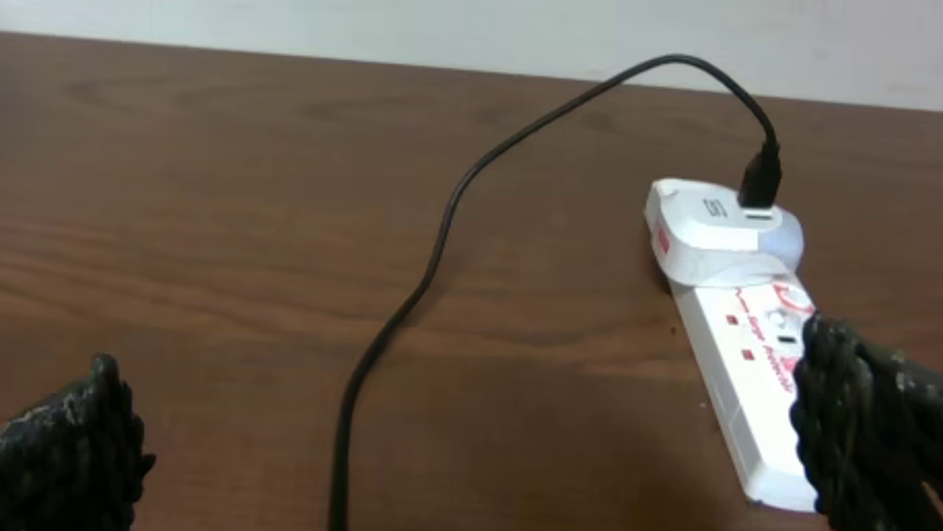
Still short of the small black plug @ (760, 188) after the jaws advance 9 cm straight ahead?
Yes.
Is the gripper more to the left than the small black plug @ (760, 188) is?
Yes.
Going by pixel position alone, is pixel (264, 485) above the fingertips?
No.
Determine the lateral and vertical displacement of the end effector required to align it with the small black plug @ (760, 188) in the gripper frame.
Right 15.8 cm, down 7.8 cm.
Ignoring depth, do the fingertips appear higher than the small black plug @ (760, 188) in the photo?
No.
